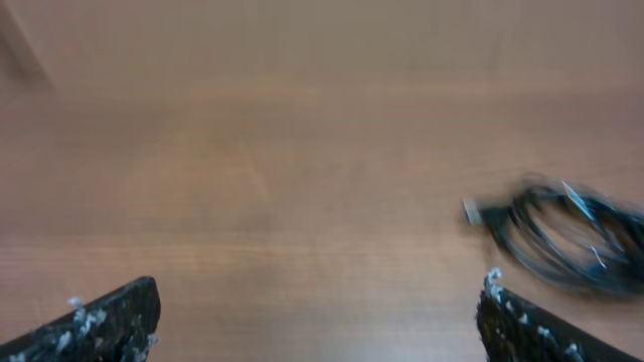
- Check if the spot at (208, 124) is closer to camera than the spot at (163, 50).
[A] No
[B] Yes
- [B] Yes
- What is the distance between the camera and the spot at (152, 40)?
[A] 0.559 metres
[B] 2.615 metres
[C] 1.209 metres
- [A] 0.559 metres
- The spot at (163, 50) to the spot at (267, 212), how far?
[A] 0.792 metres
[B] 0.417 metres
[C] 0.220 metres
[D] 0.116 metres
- [B] 0.417 metres
